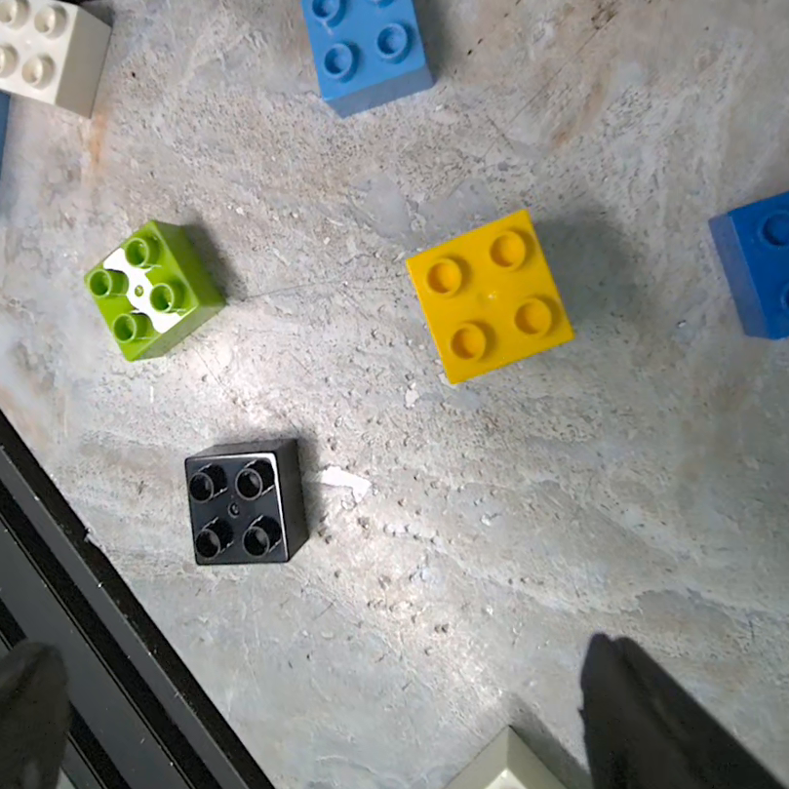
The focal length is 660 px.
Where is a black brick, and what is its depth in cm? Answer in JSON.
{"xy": [241, 502], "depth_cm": 19.9}
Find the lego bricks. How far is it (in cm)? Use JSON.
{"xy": [488, 298], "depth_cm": 15.8}
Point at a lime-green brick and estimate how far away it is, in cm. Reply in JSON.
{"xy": [152, 289], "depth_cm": 20.2}
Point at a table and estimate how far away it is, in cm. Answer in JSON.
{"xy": [777, 581], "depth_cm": 17.6}
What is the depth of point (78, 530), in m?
0.24
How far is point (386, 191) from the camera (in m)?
0.20
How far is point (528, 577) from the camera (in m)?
0.19
